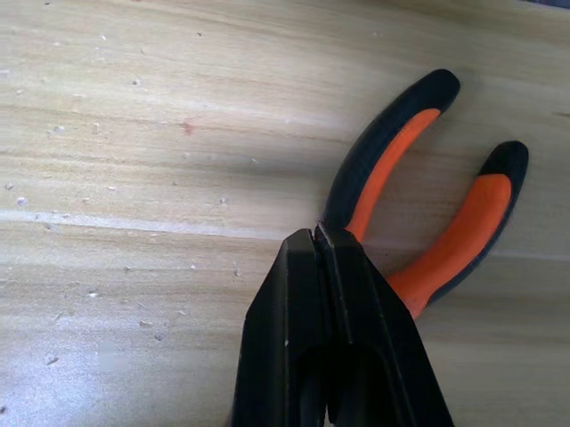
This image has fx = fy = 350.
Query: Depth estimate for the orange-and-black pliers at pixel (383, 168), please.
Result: ~11.9 centimeters
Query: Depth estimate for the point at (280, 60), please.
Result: ~12.1 centimeters
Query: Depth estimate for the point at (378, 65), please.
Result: ~12.5 centimeters
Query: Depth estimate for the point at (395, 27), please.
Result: ~12.9 centimeters
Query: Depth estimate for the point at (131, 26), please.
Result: ~11.5 centimeters
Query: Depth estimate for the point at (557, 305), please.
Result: ~13.0 centimeters
